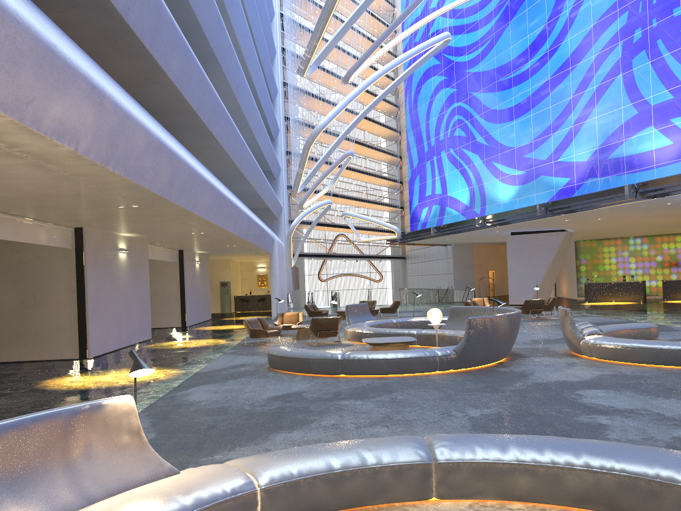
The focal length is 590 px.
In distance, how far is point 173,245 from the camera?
919 inches

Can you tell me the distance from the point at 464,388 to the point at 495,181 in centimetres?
2413

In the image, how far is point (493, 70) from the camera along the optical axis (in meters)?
31.2

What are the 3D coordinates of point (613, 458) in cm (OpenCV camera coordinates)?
(194, 129, 418)

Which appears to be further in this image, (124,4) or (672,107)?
(672,107)

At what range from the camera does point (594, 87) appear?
80.1ft

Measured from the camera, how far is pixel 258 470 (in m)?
4.23

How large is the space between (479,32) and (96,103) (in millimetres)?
29487

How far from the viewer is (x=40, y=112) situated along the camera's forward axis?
242 inches

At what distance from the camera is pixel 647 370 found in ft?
32.9

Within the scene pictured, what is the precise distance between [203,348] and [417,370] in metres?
8.26

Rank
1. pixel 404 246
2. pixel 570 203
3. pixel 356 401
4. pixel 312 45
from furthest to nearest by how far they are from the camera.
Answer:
pixel 404 246, pixel 570 203, pixel 312 45, pixel 356 401

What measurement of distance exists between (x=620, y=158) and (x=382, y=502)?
73.9 ft

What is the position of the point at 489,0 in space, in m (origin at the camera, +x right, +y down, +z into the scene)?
(7.91, -14.64, 31.36)

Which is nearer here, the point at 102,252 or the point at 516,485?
the point at 516,485

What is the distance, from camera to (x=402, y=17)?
20888mm

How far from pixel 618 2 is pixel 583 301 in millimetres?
17123

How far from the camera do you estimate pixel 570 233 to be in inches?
1287

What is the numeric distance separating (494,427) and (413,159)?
1396 inches

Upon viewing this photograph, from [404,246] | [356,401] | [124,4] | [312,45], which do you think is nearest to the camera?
[356,401]

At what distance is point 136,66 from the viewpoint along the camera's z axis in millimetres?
13201

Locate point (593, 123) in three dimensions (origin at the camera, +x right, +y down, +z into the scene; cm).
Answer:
(1053, -633, 2452)

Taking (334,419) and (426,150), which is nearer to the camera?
(334,419)
